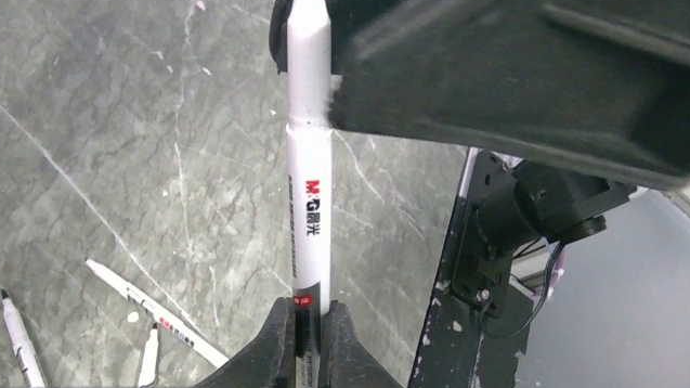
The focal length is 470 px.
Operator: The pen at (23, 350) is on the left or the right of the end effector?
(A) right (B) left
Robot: (B) left
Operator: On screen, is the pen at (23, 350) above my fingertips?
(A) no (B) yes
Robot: (A) no
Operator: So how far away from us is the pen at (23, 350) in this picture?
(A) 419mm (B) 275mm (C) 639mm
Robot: (B) 275mm
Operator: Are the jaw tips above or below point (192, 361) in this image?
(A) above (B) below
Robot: (A) above
